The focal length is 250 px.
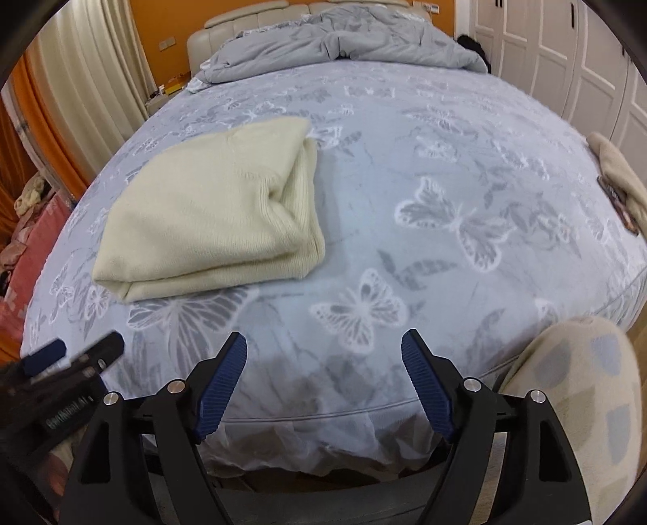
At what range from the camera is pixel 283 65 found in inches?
30.87

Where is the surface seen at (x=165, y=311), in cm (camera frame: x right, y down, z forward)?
(-15.8, 3.8, 21.5)

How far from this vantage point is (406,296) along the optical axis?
7.82 inches

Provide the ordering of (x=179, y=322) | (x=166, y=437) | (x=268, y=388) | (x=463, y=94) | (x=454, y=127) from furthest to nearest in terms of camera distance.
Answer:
(x=463, y=94), (x=454, y=127), (x=179, y=322), (x=268, y=388), (x=166, y=437)

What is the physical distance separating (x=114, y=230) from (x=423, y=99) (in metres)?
0.624

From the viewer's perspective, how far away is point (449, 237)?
225 millimetres

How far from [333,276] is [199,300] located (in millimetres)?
127

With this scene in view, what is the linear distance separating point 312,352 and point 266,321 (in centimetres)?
4.6

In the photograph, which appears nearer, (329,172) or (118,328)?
(118,328)

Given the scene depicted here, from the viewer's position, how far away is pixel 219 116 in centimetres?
50.9

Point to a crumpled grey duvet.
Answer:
(335, 36)

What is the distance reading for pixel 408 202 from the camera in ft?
0.840

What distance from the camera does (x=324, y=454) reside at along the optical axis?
0.171 metres

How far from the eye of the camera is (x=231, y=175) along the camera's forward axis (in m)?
0.218

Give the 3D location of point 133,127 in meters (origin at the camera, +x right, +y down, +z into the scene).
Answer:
(-1.418, -1.089, 1.232)

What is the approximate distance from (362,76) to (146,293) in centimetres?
80.3

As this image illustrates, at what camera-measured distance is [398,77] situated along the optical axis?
1.928 feet

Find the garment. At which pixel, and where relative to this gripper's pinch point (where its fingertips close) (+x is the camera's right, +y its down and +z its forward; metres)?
(214,210), offset (-0.094, -0.090, 0.067)

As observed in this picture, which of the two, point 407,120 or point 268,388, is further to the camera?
point 407,120
